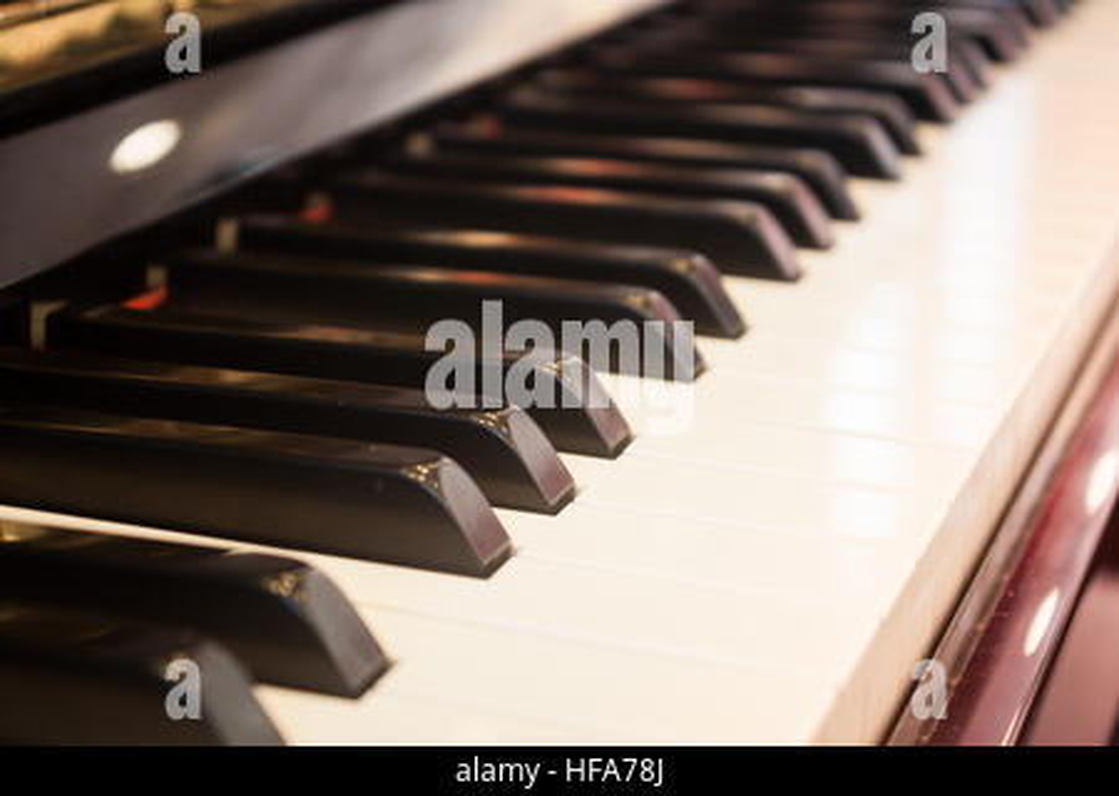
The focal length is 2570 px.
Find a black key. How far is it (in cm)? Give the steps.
Pixel: (346, 361)
Endpoints: (53, 317), (625, 421)
Size in pixels = sqrt((625 - 53)^2 + (421 - 317)^2) = 581 px
Physical size ≈ 8.7 cm
Distance = focal length * physical size / size in pixels = 2570 * 8.7 / 581 = 38.5 cm
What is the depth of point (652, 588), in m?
0.333
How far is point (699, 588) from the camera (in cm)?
33.3
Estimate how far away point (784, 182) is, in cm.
47.7
